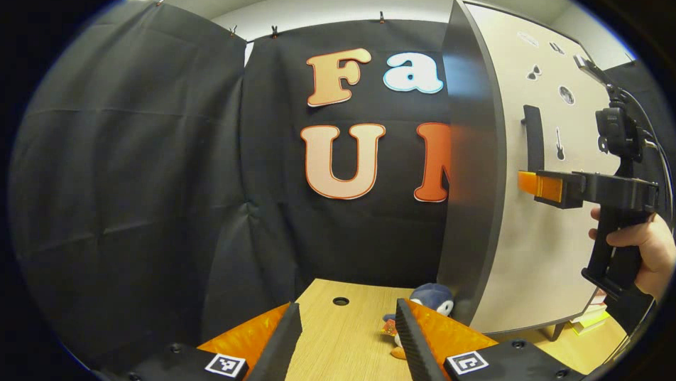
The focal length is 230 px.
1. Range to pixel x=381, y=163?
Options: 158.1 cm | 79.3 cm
79.3 cm
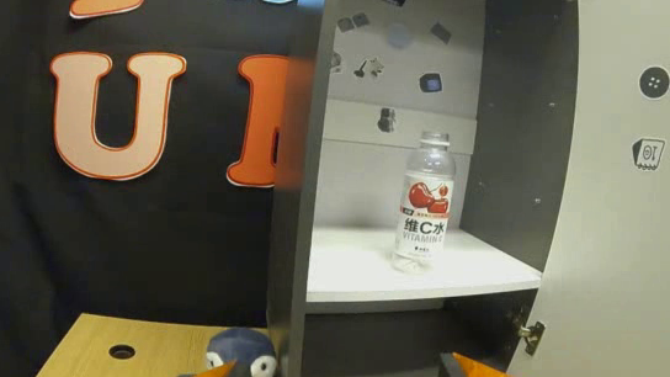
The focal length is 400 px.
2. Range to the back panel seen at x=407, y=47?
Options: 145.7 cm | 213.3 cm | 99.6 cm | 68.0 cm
68.0 cm
